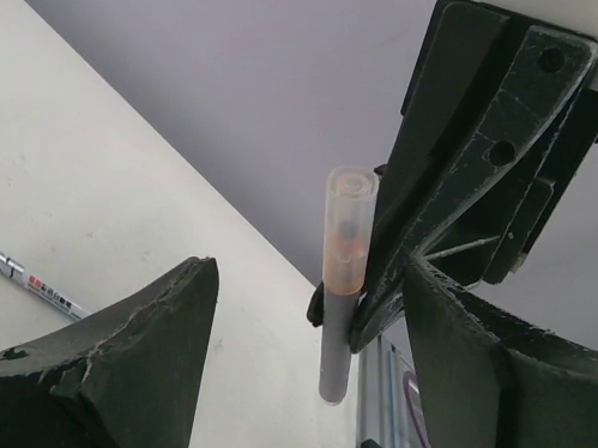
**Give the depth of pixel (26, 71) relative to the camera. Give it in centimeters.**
42.5cm.

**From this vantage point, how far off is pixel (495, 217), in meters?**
Its depth is about 0.179m.

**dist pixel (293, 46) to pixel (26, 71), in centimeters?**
It comes to 26.3cm.

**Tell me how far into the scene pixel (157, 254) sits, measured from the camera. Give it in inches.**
Roughly 15.9in from the viewpoint.

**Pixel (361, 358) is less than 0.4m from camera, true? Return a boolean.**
False

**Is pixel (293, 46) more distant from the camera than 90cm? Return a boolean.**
False

